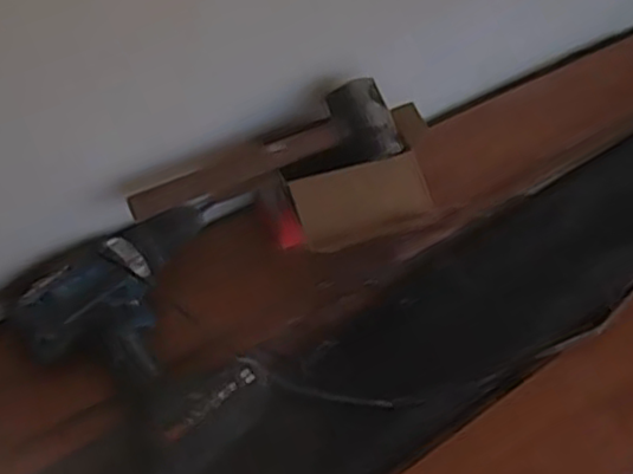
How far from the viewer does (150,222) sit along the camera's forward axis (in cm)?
69.7

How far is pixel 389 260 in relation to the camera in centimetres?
76.2

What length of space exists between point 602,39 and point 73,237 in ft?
2.538

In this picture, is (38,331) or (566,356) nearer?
(38,331)

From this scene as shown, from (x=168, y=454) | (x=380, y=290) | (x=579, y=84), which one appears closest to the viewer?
(x=168, y=454)

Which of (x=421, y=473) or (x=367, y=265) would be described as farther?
(x=367, y=265)

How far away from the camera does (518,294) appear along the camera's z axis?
76.6 cm

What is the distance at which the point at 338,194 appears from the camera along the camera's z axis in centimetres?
68.5

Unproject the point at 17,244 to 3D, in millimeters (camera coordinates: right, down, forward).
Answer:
(-256, 6, 642)

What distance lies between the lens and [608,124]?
91.4cm

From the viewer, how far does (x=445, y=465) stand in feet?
2.073

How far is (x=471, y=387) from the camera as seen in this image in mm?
701

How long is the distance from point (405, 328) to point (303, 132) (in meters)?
0.208

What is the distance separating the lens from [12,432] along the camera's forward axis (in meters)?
0.613

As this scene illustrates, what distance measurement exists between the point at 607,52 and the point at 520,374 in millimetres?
540

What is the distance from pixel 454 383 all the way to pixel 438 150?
248mm

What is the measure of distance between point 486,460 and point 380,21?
44.0cm

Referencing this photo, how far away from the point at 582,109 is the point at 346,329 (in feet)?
1.423

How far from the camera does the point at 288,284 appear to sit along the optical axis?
28.21 inches

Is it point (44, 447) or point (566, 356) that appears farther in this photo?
point (566, 356)

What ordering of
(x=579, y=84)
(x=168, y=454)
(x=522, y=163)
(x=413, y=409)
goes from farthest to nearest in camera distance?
(x=579, y=84) > (x=522, y=163) > (x=413, y=409) > (x=168, y=454)

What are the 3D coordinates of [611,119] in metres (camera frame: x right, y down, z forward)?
(0.350, -0.141, 0.916)

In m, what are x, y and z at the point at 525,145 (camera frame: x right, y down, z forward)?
(0.238, -0.105, 0.875)
